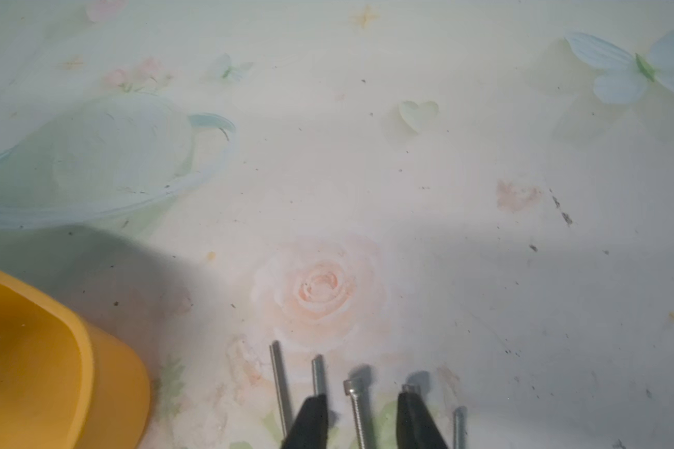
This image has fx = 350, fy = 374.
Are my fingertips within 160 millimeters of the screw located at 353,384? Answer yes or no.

yes

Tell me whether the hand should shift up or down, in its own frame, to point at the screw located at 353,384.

down

